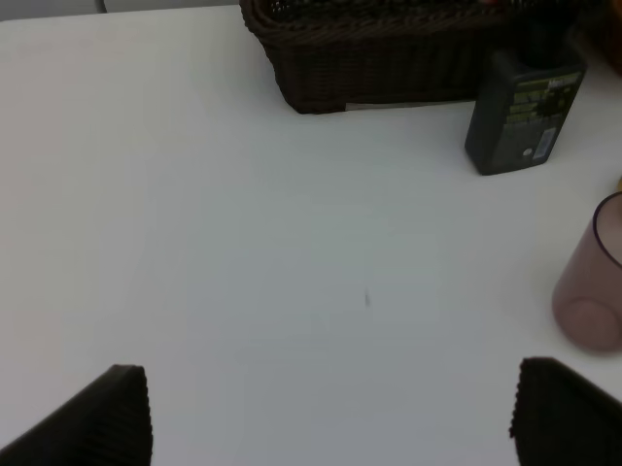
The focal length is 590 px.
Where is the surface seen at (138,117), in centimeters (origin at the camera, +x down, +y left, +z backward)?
(-10.5, 16.1, -56.1)

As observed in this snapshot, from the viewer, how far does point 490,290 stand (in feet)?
1.444

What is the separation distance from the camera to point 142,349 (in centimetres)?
41.0

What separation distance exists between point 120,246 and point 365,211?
0.199 m

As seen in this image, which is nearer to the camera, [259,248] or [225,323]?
[225,323]

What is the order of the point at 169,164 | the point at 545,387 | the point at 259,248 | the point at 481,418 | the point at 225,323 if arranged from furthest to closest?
the point at 169,164, the point at 259,248, the point at 225,323, the point at 481,418, the point at 545,387

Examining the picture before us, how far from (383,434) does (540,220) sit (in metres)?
0.224

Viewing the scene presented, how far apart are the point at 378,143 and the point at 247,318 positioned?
21.3cm

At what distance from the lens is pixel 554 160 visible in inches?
20.67

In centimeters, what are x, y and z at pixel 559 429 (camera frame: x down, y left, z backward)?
(3.4, -4.2, -10.0)

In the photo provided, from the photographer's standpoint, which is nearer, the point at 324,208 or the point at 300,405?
the point at 300,405

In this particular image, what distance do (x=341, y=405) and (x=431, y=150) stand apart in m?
0.253

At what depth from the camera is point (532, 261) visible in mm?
457

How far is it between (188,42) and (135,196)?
22.2cm

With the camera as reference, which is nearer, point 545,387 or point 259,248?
point 545,387

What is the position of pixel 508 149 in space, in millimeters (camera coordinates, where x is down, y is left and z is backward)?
(-65, -164, -488)

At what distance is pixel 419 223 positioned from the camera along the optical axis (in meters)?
0.480

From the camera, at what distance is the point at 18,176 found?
513 mm

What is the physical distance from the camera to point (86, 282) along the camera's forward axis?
0.444 m

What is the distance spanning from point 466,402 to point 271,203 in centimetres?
21.8

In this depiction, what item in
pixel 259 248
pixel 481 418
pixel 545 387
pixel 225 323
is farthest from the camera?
pixel 259 248

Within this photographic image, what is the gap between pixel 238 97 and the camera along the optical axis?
581 millimetres

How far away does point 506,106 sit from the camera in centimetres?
44.9
